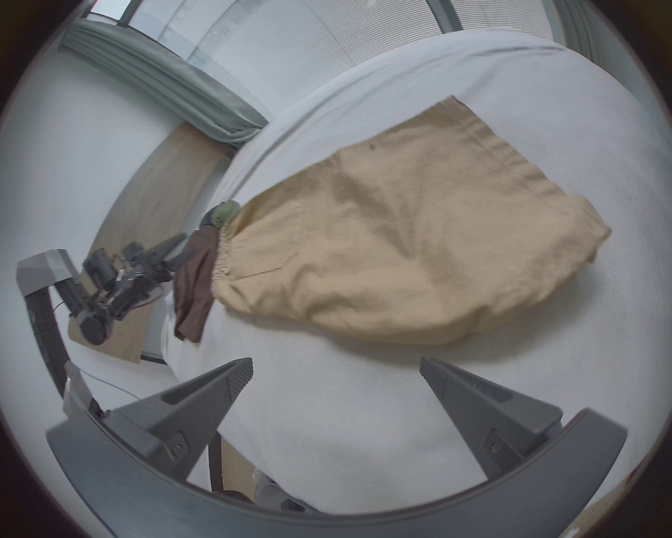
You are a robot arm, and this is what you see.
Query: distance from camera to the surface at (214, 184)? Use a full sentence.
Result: Measured from the camera, the surface at (214, 184) is 1.005 m away.
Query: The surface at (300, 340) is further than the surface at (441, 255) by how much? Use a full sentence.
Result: With the surface at (441, 255) set to zero depth, the surface at (300, 340) sits at 0.067 m.
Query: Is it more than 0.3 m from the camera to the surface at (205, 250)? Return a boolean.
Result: True
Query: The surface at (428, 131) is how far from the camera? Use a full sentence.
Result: From where the picture was taken, the surface at (428, 131) is about 0.175 m away.
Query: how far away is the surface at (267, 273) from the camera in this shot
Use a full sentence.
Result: From the lens, the surface at (267, 273) is about 0.220 m away.
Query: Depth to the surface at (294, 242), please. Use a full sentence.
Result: Relative to the camera, the surface at (294, 242) sits at a depth of 0.236 m.
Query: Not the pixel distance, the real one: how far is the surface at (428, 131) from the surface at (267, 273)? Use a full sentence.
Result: Taking depth into account, the surface at (428, 131) and the surface at (267, 273) are 0.271 m apart.
